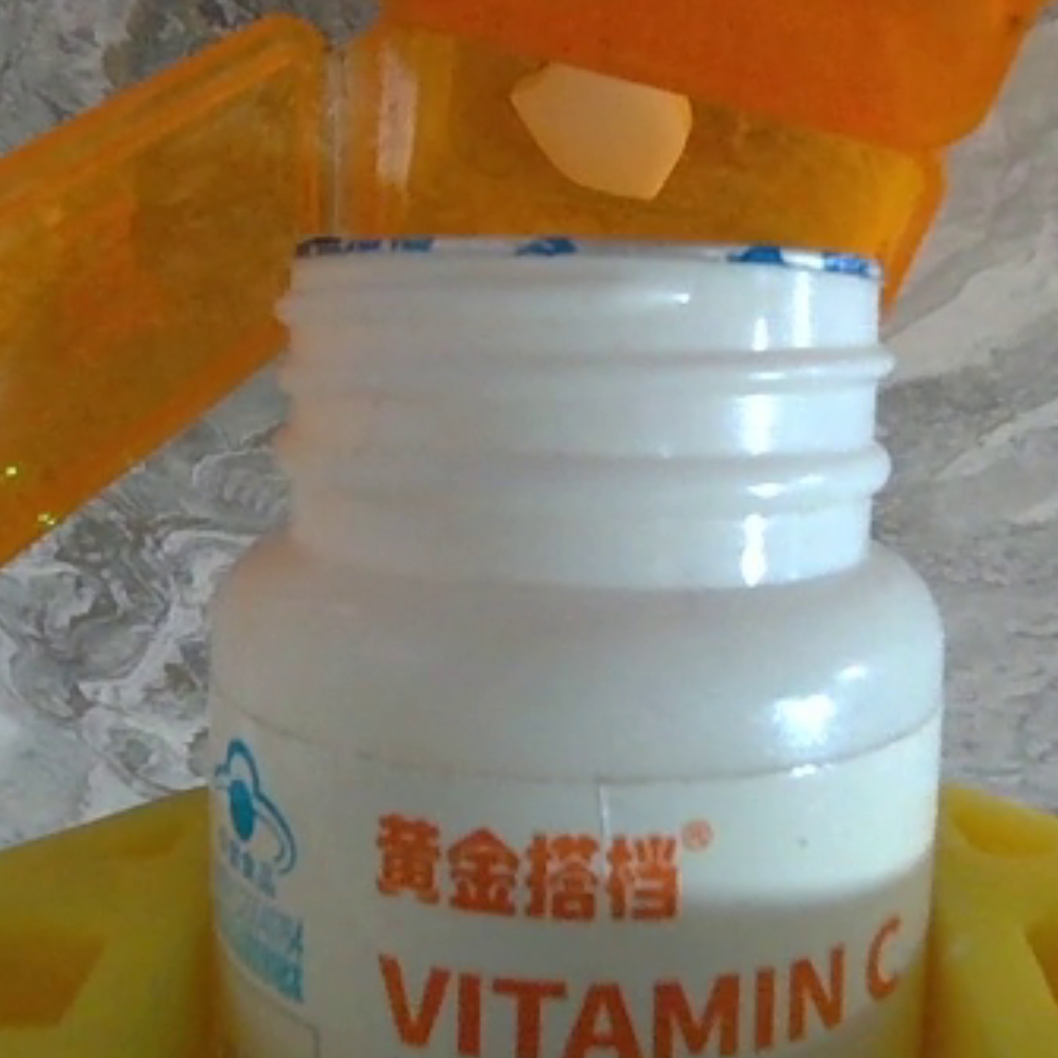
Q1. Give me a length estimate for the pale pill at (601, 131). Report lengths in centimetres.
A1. 1.0 cm

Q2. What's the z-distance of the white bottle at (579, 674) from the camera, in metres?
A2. 0.061 m

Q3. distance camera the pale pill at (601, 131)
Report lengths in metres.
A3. 0.076 m

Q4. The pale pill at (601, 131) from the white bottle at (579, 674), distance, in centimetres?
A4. 3.4 cm

